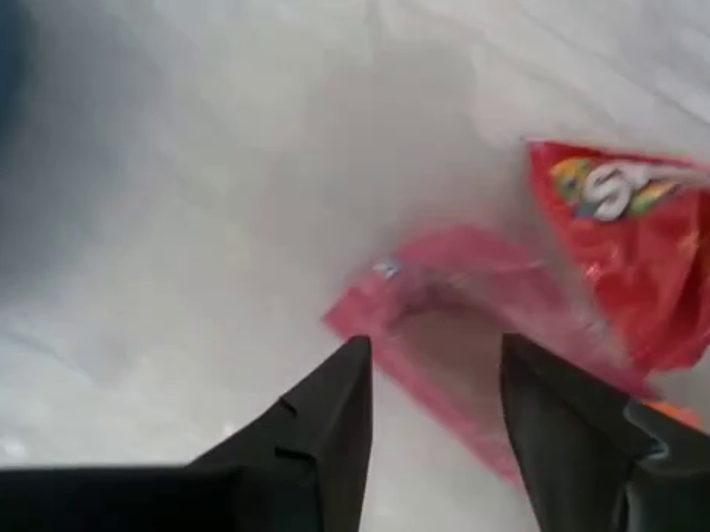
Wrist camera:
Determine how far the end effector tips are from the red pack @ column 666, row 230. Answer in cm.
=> 7.0 centimeters
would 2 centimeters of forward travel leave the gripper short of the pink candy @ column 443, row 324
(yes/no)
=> yes
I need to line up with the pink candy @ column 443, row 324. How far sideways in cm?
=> right by 0.5 centimeters
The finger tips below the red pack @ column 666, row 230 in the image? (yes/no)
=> yes
